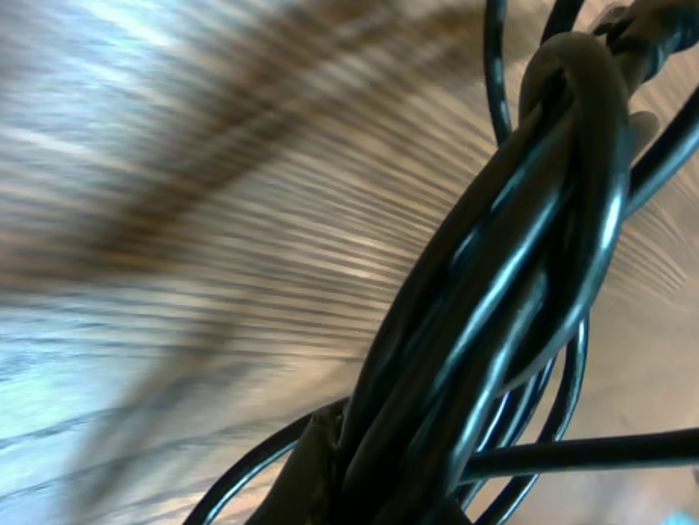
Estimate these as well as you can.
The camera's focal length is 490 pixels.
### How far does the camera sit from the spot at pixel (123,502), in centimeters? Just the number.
12.0

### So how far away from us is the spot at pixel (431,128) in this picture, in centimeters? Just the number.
13.1

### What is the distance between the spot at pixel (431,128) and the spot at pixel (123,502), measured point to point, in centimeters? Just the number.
12.2

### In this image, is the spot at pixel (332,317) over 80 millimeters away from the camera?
Yep

